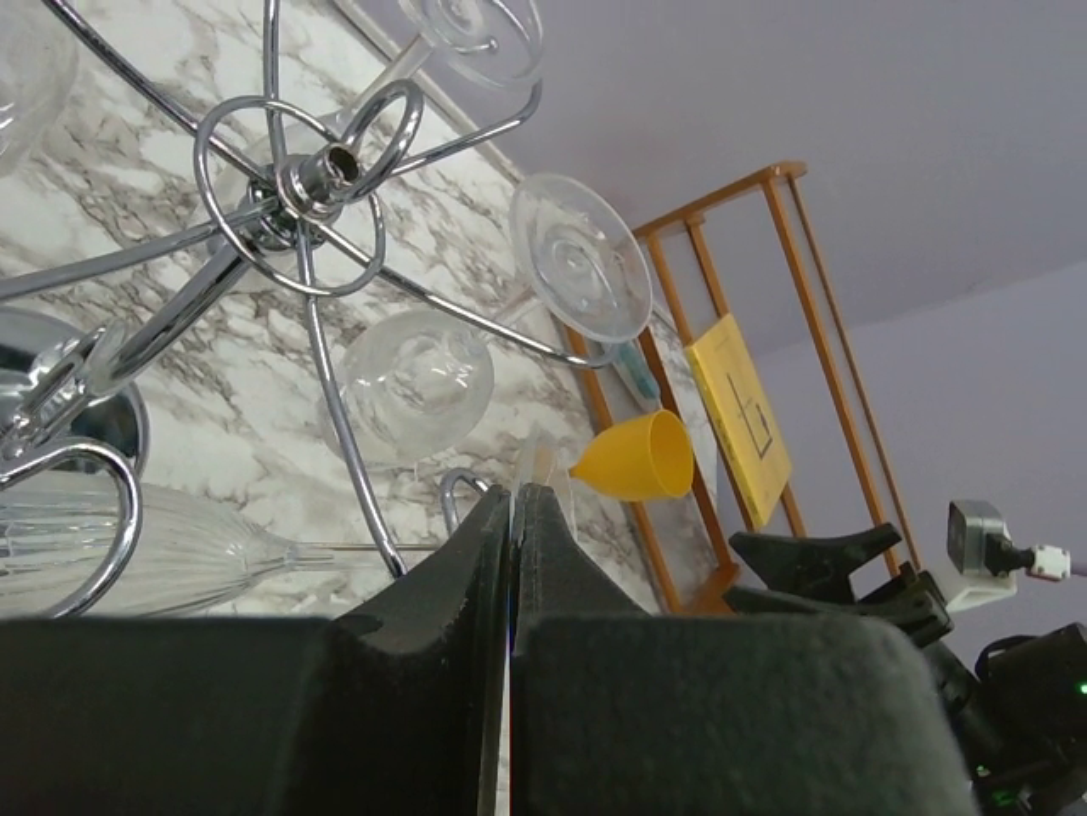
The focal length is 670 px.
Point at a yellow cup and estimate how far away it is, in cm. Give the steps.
Position in the image: (639, 459)
Edges: (577, 462), (692, 451)
Size in pixels = sqrt((692 - 577)**2 + (462 - 451)**2) = 116 px
Real size ~ 11.3 cm
Distance from the camera = focal length * real size / size in pixels = 670 * 11.3 / 116 = 65.3 cm
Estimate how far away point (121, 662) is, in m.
0.032
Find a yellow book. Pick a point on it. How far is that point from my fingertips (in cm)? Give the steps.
Where the fingertips would meet: at (517, 499), depth ~ 14.9 cm
Yellow book: at (737, 407), depth ~ 74.1 cm
Ahead = object depth - fingertip depth = 74.1 - 14.9 = 59.2 cm
Right of the fingertips ~ 21.7 cm
Down from the fingertips ~ -2.9 cm
Straight-line distance = sqrt(ahead**2 + right**2 + down**2) = sqrt(59.2**2 + 21.7**2 + (-2.9)**2) = 63.1 cm
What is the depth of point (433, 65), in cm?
72.5
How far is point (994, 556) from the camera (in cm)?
40.6
